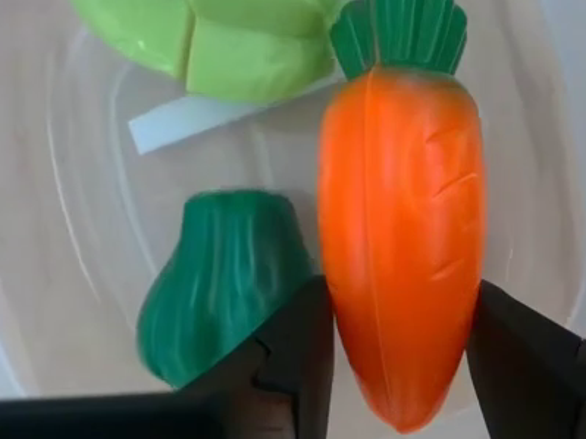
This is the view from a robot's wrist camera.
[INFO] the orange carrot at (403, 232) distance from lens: 89 mm
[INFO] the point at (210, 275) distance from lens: 117 mm
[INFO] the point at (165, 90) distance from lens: 162 mm
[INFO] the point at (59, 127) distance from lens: 172 mm
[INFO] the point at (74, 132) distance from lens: 171 mm
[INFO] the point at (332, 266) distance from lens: 98 mm
